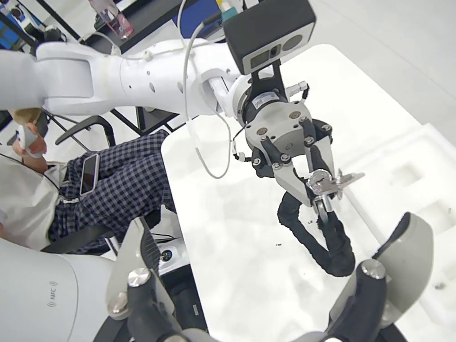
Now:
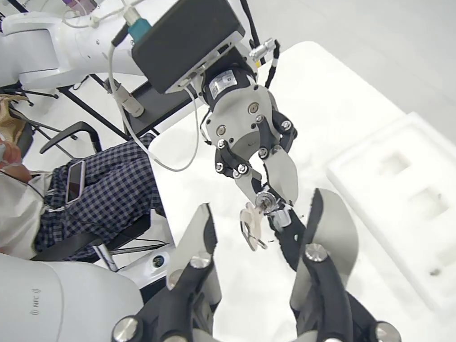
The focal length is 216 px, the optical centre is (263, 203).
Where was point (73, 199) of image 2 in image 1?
[86, 191]
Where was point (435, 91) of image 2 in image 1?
[451, 97]
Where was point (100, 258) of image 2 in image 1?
[110, 249]
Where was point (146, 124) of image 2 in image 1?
[159, 120]
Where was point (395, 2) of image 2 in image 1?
[414, 4]
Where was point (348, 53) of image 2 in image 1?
[364, 54]
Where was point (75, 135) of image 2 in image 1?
[90, 127]
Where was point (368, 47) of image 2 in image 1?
[385, 49]
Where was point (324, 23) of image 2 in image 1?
[341, 23]
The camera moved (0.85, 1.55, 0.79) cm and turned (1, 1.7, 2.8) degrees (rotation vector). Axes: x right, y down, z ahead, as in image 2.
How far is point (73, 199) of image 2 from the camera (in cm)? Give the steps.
Match in image 1: (86, 191)
Lens distortion: too large to triangulate
Estimated depth ≈ 72.4 cm
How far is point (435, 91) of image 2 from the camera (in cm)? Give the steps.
Match in image 1: (451, 97)
Lens distortion: too large to triangulate
Estimated depth ≈ 104.4 cm
